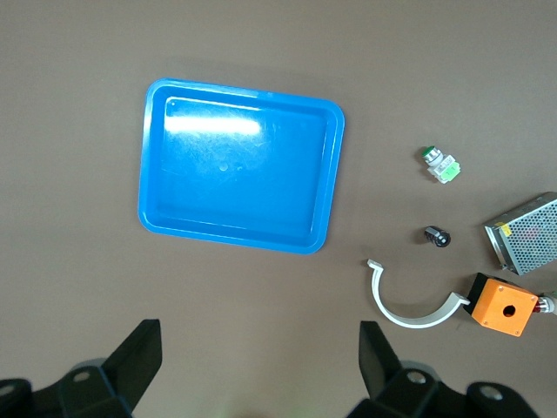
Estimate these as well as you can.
the blue tray width, estimated (meters) = 0.331
